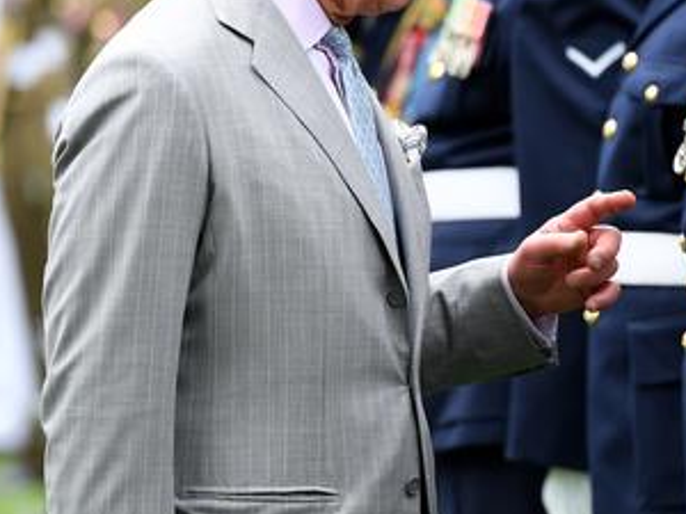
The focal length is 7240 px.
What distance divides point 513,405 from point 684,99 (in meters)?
1.56

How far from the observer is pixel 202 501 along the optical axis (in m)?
10.7

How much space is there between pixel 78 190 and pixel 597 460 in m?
3.60

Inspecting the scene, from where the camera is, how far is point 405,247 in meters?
11.2

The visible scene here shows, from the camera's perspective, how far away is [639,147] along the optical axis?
1368cm

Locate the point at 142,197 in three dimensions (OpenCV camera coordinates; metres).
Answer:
(-0.29, -0.09, 10.54)

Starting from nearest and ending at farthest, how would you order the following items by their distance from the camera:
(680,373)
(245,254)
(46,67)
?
(245,254), (680,373), (46,67)

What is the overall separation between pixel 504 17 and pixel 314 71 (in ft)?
13.4

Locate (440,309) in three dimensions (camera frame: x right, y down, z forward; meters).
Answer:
(0.16, 0.09, 12.02)

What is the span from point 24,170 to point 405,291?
15.6 m

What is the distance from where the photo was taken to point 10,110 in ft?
88.4

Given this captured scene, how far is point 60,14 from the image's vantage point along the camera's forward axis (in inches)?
1038

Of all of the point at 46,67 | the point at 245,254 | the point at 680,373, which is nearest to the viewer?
the point at 245,254

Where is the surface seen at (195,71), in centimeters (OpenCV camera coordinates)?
(-22, -27, 1072)

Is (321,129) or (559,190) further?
(559,190)

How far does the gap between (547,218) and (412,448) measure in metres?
3.68

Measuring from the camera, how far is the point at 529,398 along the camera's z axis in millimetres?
14691

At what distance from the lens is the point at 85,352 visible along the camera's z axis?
34.7ft

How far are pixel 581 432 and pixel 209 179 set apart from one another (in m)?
4.06

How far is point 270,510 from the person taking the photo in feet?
35.1

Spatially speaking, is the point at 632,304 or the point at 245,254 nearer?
the point at 245,254

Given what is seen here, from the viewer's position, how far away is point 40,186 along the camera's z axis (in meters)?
26.4

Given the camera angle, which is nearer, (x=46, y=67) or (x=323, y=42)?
(x=323, y=42)
